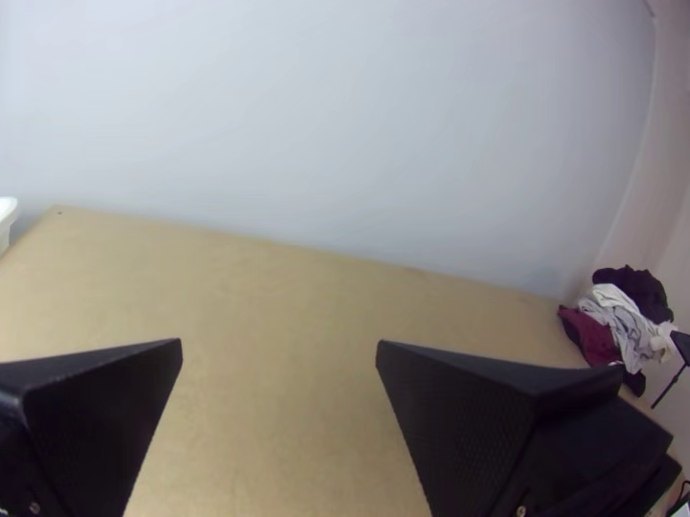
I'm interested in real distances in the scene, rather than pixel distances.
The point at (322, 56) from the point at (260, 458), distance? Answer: 0.544 metres.
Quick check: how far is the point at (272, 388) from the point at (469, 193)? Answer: 0.590 metres.
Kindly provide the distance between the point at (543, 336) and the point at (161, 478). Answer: 0.641 metres.
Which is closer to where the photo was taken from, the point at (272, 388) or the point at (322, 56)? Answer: The point at (272, 388).
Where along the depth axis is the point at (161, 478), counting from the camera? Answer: 0.150 metres.
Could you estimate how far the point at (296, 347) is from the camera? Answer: 0.308 metres.
